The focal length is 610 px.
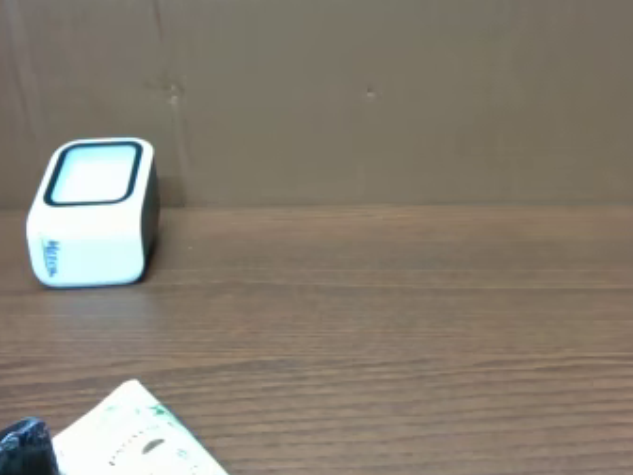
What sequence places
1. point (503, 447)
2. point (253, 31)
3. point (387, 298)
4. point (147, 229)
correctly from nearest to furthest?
point (503, 447) < point (387, 298) < point (147, 229) < point (253, 31)

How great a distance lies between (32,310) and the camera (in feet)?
1.583

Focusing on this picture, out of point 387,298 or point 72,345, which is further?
point 387,298

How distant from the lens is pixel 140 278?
52.0 centimetres

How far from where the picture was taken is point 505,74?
576 mm

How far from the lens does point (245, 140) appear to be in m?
0.623

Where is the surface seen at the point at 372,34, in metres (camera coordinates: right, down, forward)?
(0.053, -0.190, 0.569)

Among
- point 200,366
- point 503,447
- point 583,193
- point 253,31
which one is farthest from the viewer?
point 583,193

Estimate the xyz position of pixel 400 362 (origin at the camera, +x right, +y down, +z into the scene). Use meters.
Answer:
(0.056, 0.083, 0.404)

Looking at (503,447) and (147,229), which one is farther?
(147,229)

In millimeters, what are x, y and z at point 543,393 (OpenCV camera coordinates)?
(140, 96, 370)

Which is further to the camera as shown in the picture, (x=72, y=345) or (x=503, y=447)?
(x=72, y=345)

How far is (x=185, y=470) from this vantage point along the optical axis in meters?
0.289

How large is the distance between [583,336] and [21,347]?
0.393m

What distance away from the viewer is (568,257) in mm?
521

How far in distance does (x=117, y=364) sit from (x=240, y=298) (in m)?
0.107

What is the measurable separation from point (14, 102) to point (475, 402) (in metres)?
0.528

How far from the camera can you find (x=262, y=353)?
0.420m

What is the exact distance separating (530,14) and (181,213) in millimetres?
393

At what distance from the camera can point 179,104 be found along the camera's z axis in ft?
2.004

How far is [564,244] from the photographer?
1.783 feet

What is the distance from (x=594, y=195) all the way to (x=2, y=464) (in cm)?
63.9

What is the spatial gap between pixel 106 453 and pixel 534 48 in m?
0.491
